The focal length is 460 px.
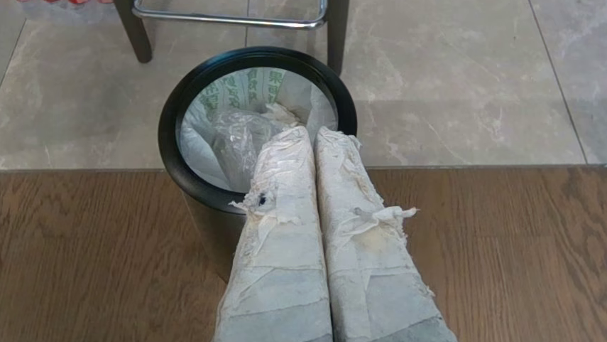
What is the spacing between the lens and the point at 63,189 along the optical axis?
2.626ft

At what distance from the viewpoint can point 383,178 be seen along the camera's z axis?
82.5 cm

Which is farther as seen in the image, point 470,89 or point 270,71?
point 470,89

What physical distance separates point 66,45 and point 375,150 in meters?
0.70

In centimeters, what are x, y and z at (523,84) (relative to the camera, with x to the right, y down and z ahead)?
(42.9, -16.8, 92.7)

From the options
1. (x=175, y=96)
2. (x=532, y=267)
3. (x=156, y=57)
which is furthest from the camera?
(x=156, y=57)

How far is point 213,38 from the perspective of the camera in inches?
38.48

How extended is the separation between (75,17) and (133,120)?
34.1 cm

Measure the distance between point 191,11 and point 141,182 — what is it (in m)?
0.44

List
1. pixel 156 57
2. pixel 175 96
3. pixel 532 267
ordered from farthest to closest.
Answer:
pixel 156 57 → pixel 532 267 → pixel 175 96

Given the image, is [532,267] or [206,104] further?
[532,267]

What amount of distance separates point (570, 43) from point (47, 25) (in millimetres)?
1136

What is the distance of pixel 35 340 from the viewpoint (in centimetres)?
67.8

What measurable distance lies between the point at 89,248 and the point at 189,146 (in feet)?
1.26

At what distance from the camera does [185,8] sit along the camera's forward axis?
1019 millimetres

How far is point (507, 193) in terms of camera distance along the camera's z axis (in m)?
0.81

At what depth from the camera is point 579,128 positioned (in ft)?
2.88

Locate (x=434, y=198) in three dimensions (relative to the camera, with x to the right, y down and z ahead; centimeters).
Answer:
(22.3, 4.8, 80.4)

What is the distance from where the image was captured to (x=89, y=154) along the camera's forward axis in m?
0.83

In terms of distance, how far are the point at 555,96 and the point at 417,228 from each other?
40.4 centimetres

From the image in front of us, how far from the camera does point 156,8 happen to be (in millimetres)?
1021

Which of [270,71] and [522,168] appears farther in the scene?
[522,168]

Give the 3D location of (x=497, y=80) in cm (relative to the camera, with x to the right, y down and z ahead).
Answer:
(38.0, -17.8, 93.0)
